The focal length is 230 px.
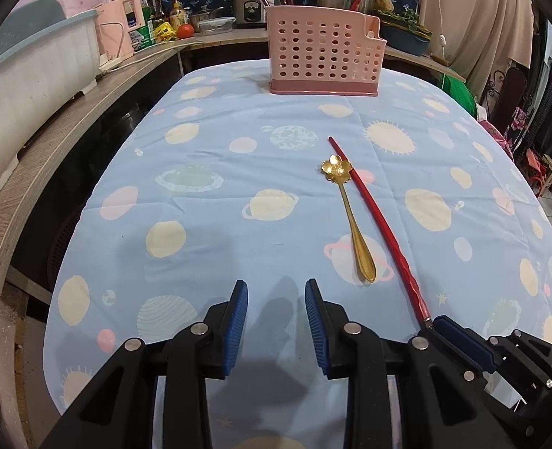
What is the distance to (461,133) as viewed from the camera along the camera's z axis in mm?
266

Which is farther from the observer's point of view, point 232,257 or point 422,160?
point 422,160

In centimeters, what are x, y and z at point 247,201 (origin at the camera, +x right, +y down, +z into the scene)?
(-2.3, -1.9, 18.5)

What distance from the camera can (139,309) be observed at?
0.132 metres

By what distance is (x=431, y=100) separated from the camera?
339 mm

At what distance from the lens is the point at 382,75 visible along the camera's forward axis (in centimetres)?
40.0

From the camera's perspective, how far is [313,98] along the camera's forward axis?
299mm

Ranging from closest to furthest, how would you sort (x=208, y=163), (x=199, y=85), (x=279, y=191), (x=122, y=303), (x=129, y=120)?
(x=122, y=303), (x=279, y=191), (x=208, y=163), (x=199, y=85), (x=129, y=120)

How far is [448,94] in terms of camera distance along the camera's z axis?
70.1cm

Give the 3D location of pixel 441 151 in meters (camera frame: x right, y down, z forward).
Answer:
(0.217, -0.095, 0.229)

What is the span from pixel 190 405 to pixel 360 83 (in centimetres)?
41.0

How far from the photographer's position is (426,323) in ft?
0.387

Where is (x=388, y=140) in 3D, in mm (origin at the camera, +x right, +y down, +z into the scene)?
(135, -101, 236)

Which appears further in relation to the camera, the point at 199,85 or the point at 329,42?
the point at 199,85

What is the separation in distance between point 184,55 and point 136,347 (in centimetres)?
84.9

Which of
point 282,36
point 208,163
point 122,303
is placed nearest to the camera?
point 122,303

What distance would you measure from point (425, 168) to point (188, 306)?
0.868 feet

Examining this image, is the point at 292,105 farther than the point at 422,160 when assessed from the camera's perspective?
Yes

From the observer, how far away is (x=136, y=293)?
0.139 meters

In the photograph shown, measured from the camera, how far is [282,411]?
0.098 m

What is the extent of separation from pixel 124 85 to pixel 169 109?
0.337 feet

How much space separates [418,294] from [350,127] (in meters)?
0.204

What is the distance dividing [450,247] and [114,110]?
72.6 centimetres
